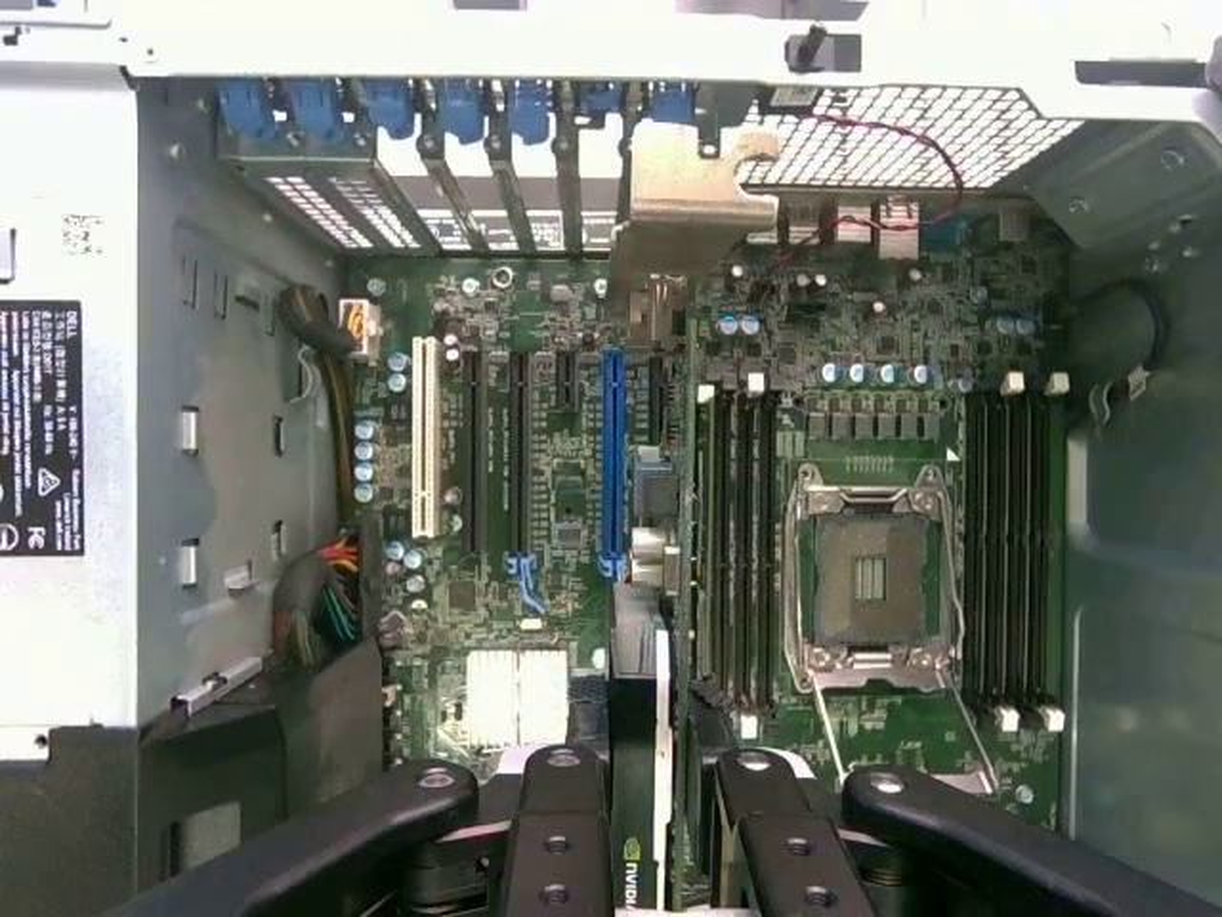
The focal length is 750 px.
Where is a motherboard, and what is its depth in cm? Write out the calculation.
Position in the image: (804, 444)
Edges: (367, 514), (1056, 519)
Span in the image = √((1056 − 367)² + (519 − 514)²) = 689 px
Physical span ≈ 31.0 cm
Depth = focal length × physical span / span in the image = 750 × 31.0 / 689 = 33.7 cm
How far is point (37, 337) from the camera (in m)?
0.187
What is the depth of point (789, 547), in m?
0.336
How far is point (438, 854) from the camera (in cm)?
9.2
